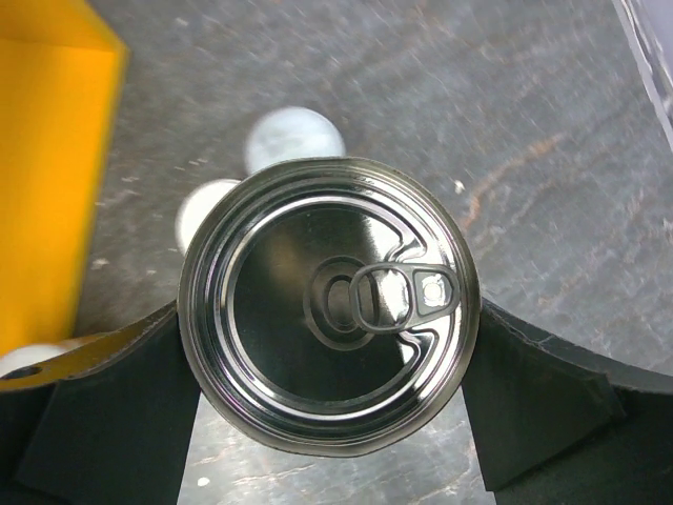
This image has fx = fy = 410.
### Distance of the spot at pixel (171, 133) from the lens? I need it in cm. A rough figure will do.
36 cm.

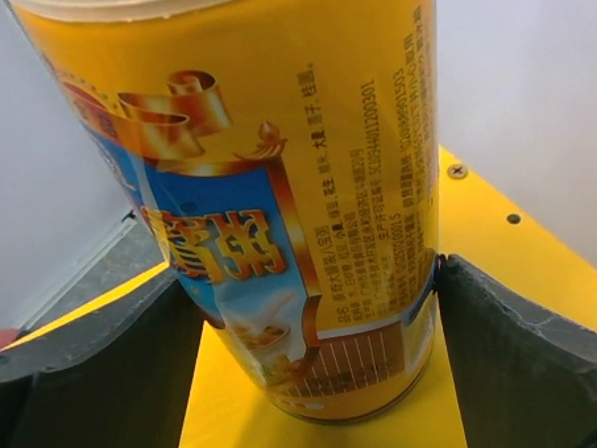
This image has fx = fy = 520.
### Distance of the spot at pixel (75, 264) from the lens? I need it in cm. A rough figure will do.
73 cm.

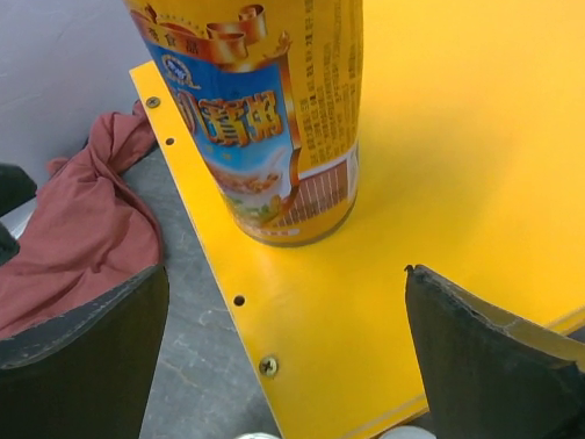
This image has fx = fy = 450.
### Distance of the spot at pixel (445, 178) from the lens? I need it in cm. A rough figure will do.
21 cm.

